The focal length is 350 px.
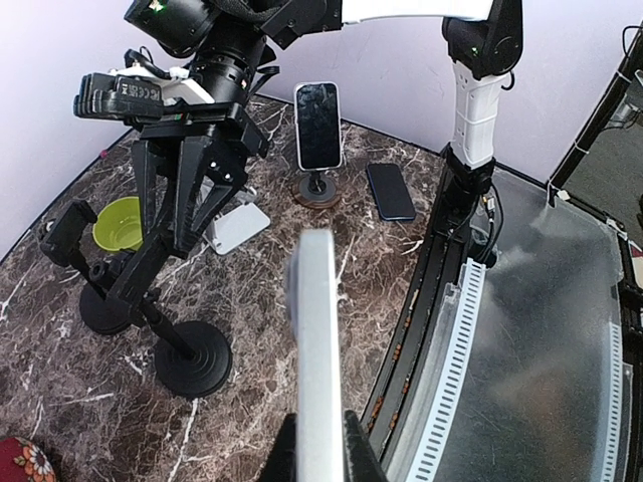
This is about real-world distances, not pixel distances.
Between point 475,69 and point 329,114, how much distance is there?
0.263m

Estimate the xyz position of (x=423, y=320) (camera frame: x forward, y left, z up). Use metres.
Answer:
(0.511, -0.172, -0.122)

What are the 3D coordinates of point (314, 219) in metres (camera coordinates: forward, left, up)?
(0.610, -0.003, 0.041)

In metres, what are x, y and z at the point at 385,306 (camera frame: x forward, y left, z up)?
(0.522, -0.111, -0.099)

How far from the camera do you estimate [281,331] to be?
1.590ft

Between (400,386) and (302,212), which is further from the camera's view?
(302,212)

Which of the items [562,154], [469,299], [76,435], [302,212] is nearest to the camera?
[76,435]

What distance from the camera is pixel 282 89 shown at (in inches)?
34.90

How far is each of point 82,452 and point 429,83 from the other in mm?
953

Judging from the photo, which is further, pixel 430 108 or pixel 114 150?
pixel 430 108

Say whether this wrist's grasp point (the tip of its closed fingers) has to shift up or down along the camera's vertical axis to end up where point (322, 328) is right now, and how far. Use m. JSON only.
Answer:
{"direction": "up", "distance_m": 0.038}

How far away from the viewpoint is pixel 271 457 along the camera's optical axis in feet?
0.217

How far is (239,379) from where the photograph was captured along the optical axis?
43.9 centimetres

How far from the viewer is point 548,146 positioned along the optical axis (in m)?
0.667

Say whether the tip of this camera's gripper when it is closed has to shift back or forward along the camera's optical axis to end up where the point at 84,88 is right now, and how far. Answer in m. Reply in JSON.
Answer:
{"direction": "forward", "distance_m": 0.054}

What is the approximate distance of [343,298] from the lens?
524 millimetres

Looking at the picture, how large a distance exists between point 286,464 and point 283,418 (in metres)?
0.397

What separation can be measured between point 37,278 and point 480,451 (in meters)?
0.779

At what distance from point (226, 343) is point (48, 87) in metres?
0.595

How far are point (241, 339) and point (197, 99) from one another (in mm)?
348

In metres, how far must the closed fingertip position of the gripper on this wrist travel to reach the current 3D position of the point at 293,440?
0.022

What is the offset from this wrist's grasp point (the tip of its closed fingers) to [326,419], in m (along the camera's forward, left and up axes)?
(-0.037, 0.000, 0.023)

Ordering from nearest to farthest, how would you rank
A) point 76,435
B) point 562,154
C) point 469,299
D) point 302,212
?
point 76,435 < point 469,299 < point 302,212 < point 562,154

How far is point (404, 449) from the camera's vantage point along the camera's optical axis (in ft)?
1.294

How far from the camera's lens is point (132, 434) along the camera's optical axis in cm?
37.2

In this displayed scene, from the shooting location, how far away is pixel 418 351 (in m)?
0.485

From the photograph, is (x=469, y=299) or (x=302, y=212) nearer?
(x=469, y=299)
